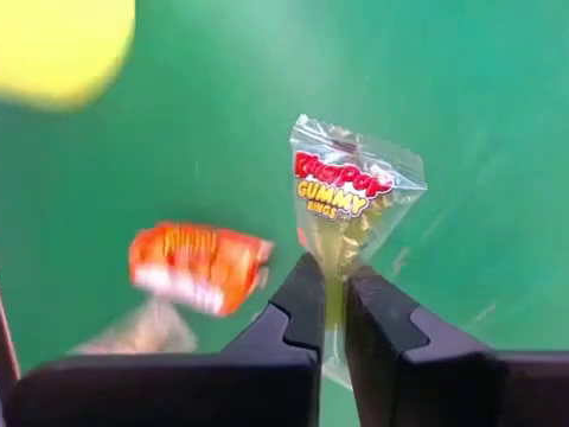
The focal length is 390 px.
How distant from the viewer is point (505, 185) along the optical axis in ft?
0.53

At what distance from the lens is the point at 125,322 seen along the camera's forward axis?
220 millimetres

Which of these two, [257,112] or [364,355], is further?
[257,112]

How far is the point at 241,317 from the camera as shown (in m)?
0.20

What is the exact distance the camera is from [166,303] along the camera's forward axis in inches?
8.29

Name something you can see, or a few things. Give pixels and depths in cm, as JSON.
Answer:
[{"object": "orange-wrapped candy", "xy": [198, 263], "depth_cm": 19.3}]

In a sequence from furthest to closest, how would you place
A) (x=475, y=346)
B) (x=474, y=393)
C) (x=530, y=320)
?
1. (x=530, y=320)
2. (x=475, y=346)
3. (x=474, y=393)

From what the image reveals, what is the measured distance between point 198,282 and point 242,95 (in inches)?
3.98

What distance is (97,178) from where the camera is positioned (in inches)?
9.42

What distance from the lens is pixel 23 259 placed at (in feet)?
0.84

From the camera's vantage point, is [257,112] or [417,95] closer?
[417,95]

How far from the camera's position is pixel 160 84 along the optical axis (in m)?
0.23

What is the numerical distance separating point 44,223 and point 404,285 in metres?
0.22

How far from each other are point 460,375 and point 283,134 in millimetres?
170

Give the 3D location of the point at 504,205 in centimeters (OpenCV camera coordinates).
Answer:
(9.5, -0.3, 16.2)

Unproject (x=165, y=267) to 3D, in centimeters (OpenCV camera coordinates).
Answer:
(-6.0, 2.8, 20.0)

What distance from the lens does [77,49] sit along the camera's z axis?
8.68 inches

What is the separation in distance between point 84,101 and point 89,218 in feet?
0.25
